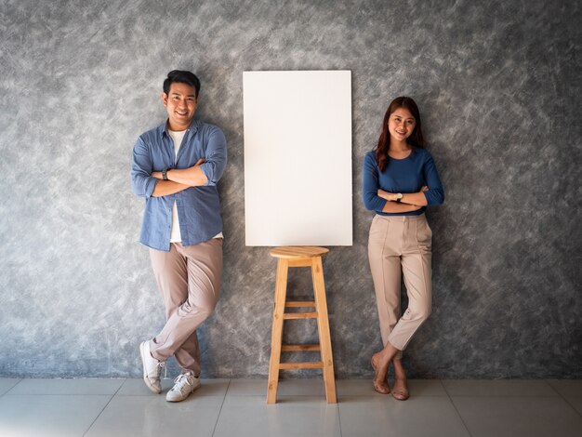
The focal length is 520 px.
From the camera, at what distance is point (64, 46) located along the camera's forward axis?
363 centimetres

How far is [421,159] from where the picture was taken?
3449mm

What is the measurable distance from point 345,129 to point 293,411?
1869mm

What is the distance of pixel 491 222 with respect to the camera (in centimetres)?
365

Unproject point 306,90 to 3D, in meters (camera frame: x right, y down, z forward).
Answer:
(0.10, -0.87, 3.59)

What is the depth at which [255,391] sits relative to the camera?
352cm

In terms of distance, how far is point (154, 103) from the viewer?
12.0 ft

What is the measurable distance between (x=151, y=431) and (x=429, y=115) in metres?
2.67

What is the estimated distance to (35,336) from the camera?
12.4 feet

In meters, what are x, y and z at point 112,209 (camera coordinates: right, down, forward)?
(-1.26, -0.06, 3.70)

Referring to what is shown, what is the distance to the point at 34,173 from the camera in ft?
12.2

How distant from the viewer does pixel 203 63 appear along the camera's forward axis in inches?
142

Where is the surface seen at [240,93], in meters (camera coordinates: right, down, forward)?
(-0.35, -0.86, 3.62)

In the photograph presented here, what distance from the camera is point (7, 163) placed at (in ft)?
12.1

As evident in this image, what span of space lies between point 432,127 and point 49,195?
273 cm

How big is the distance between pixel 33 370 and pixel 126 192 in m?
1.48

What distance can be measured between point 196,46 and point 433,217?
202cm

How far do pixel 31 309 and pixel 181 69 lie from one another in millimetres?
2026
